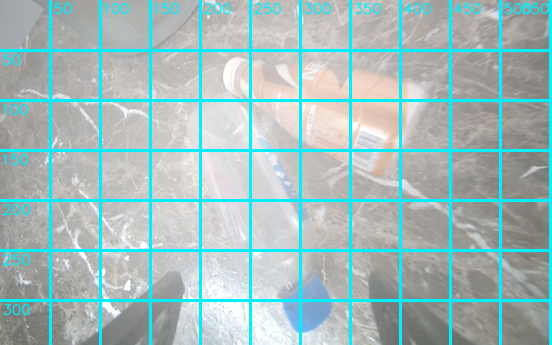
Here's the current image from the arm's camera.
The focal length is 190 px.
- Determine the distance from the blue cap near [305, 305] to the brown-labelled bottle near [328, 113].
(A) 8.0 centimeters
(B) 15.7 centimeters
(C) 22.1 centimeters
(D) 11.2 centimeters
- D
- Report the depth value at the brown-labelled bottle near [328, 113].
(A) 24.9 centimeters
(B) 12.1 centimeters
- B
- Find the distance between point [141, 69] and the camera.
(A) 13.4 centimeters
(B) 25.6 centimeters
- B
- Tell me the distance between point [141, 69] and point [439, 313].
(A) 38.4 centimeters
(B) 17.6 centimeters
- A
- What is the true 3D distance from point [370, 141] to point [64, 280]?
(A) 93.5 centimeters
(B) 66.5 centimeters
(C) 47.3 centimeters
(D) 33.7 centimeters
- D
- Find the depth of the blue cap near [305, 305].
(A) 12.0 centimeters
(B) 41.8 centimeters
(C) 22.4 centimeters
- A
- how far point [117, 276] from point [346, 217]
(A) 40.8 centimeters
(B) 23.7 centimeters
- B
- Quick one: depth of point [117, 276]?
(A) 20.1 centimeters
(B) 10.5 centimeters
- A
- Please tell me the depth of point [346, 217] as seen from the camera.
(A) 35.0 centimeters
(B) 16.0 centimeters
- B
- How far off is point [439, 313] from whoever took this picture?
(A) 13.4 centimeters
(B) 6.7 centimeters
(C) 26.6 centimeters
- A
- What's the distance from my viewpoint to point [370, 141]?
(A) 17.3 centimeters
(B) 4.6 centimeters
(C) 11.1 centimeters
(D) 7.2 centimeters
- C
